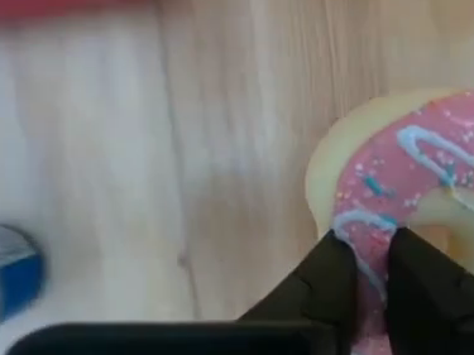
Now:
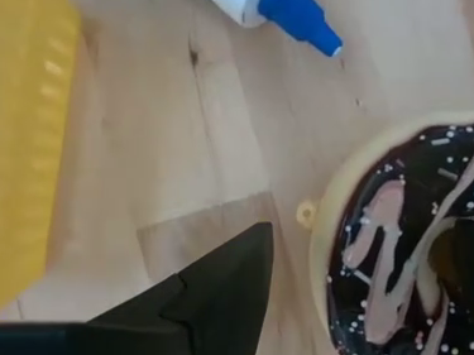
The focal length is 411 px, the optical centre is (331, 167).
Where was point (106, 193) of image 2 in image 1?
out of view
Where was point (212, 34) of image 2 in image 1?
out of view
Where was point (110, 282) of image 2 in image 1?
out of view
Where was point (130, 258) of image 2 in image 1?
out of view
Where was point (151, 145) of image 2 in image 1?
out of view
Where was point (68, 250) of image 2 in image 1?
out of view
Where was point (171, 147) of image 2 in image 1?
out of view
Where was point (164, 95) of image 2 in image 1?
out of view
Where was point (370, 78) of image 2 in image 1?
out of view
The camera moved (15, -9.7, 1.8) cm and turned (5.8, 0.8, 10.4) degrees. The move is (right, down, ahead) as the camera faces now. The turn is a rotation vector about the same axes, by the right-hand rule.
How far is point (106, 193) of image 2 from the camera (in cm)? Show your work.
Same point in image 1: out of view, so can't triangulate
Depth ≈ 13.3 cm
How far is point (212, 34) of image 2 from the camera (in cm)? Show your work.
Same point in image 1: out of view, so can't triangulate
Depth ≈ 13.6 cm
